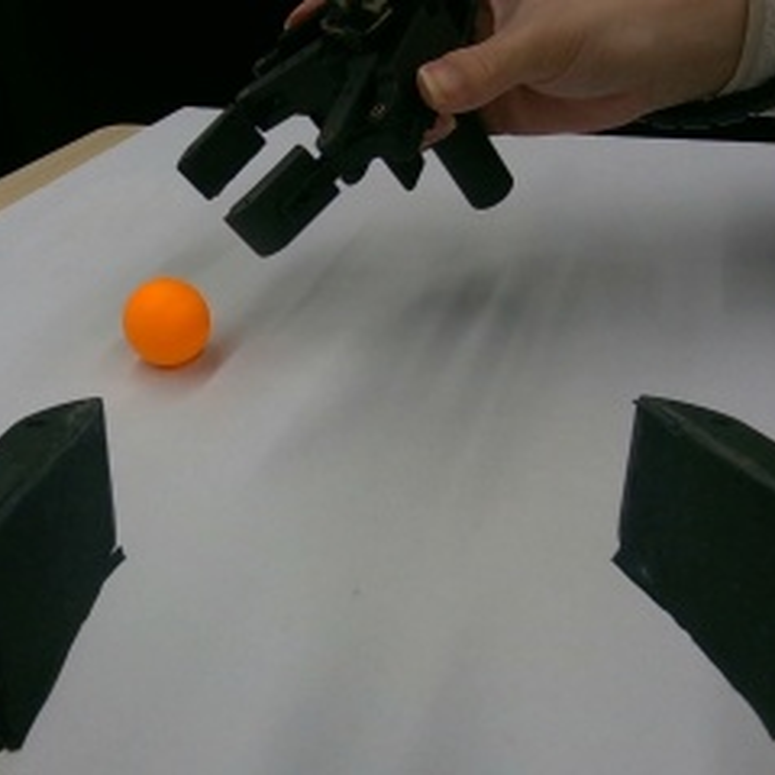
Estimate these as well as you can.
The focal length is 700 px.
What's the distance from my viewpoint to the ball at (x=166, y=318)?
Answer: 31.3 centimeters
Jaw opening for the ball at (x=166, y=318)?
Answer: 3.9 centimeters
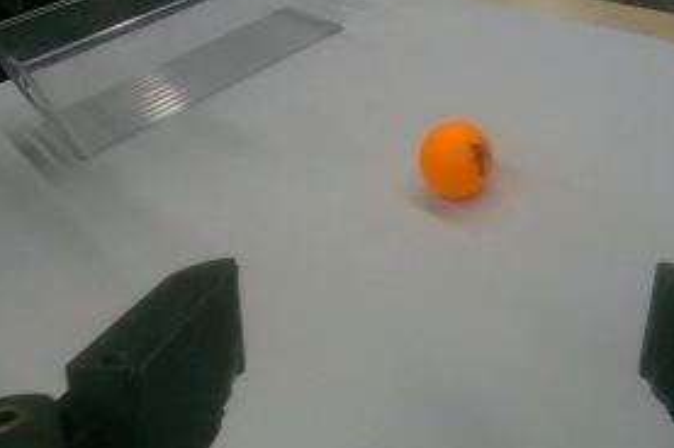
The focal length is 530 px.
What's the distance from my viewpoint to the ball at (x=458, y=159)?
Answer: 27.3 centimeters
